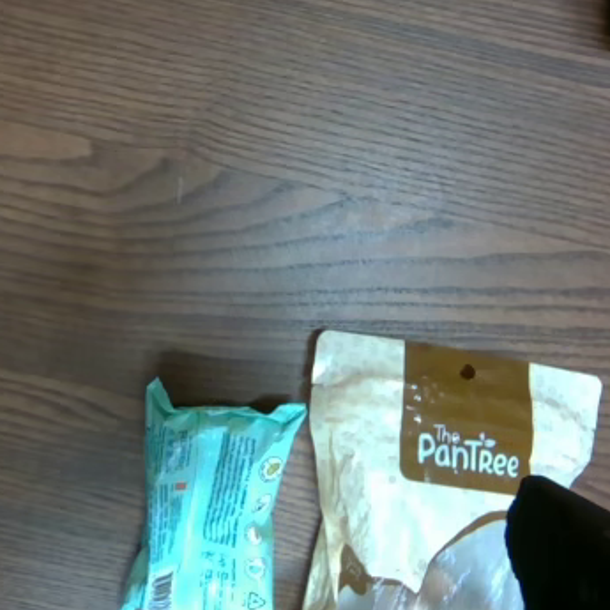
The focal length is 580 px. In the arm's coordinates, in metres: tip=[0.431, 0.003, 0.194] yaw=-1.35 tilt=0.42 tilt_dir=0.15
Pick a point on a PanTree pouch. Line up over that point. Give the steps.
PanTree pouch: pixel (439, 421)
Going straight down, the gripper lands at: (216, 349)
Offset right in the picture ≈ 0.107 m
Offset up in the picture ≈ -0.031 m
Picture right, in the arm's axes = (cos(yaw), sin(yaw)) = (cos(-1.35), sin(-1.35)) = (0.219, -0.976)
Picture up, in the arm's axes = (-sin(yaw), cos(yaw)) = (0.976, 0.219)
Move = offset right × picture right + offset up × picture up = 0.107 × (0.219, -0.976) + (-0.031) × (0.976, 0.219) = (-0.007, -0.111) m
Goal = tip + move = (0.431, 0.003) + (-0.007, -0.111) = (0.424, -0.108) m
Length of the move = √((-0.007)² + (-0.111)²) = 0.111 m
Lined up before the move (within 0.02 m)? 0.111 ≥ 0.02, so no
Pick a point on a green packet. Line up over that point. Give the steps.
Green packet: pixel (216, 448)
Going straight down, the gripper lands at: (216, 349)
Offset right in the picture ≈ 0.000 m
Offset up in the picture ≈ -0.042 m
Picture right, in the arm's axes = (cos(yaw), sin(yaw)) = (cos(-1.35), sin(-1.35)) = (0.219, -0.976)
Picture up, in the arm's axes = (-sin(yaw), cos(yaw)) = (0.976, 0.219)
Move = offset right × picture right + offset up × picture up = 0.000 × (0.219, -0.976) + (-0.042) × (0.976, 0.219) = (-0.041, -0.009) m
Goal = tip + move = (0.431, 0.003) + (-0.041, -0.009) = (0.390, -0.006) m
Length of the move = √((-0.041)² + (-0.009)²) = 0.042 m
Lined up before the move (within 0.02 m)? 0.042 ≥ 0.02, so no
